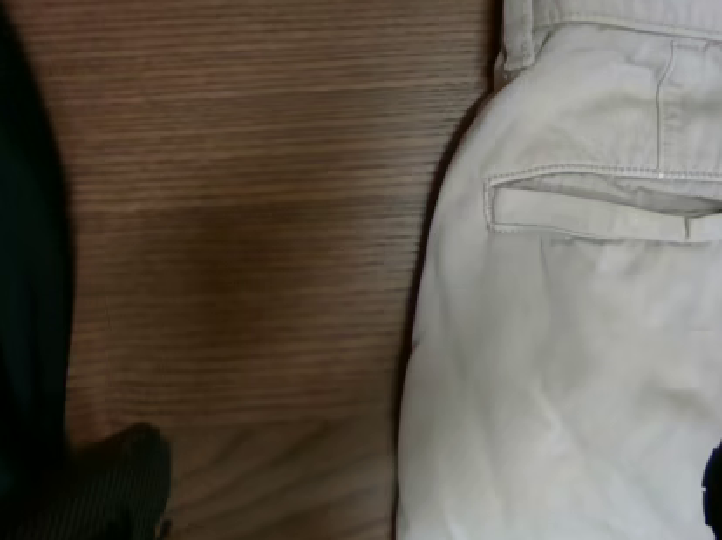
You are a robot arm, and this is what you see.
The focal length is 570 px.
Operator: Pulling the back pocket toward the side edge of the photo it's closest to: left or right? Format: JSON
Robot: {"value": "right"}
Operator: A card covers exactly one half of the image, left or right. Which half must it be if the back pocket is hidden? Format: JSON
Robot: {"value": "right"}
